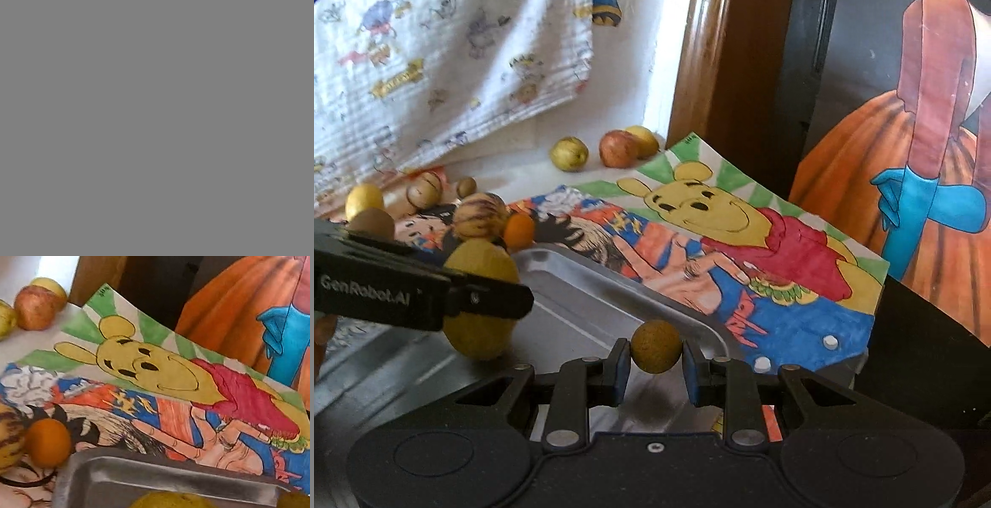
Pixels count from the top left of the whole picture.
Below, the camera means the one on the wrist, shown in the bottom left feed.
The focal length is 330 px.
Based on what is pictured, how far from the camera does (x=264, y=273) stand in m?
0.65

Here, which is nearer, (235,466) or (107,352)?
(235,466)

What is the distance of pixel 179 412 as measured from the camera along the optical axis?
0.977 feet

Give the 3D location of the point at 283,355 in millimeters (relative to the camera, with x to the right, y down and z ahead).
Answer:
(289, -67, 708)

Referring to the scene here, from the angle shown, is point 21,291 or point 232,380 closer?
point 21,291

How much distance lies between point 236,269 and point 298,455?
0.48 m

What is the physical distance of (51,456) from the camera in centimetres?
20.1

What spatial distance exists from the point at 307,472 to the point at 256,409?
143mm

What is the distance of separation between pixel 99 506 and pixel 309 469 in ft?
0.66

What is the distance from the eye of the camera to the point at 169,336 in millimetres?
512

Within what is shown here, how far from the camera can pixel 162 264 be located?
26.80 inches

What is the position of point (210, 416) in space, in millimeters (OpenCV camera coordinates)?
(52, 32, 300)

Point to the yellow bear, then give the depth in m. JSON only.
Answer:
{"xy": [145, 364], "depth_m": 0.421}

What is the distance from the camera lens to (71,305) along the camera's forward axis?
51.3cm

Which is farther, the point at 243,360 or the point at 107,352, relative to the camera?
the point at 243,360

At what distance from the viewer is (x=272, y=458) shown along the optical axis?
278 mm

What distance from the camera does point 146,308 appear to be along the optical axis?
72.6 centimetres

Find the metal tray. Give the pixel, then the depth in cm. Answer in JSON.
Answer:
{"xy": [93, 466], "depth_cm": 21.5}

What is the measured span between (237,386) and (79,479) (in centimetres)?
31.0
